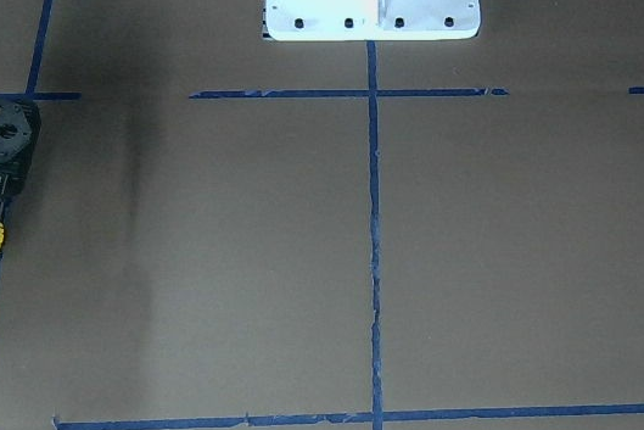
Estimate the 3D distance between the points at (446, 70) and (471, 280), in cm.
28.4
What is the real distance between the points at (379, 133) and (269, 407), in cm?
34.5
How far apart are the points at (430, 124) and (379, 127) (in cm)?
5.9
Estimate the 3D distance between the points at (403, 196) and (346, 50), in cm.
21.7
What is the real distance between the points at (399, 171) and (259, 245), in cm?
17.9
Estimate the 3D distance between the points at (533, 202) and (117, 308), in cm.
46.1
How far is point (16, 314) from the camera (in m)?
0.857
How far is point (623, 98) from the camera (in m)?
1.011
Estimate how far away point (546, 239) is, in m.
0.924
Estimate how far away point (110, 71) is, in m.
0.992
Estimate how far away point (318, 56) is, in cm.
101.3
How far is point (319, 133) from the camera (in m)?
0.968
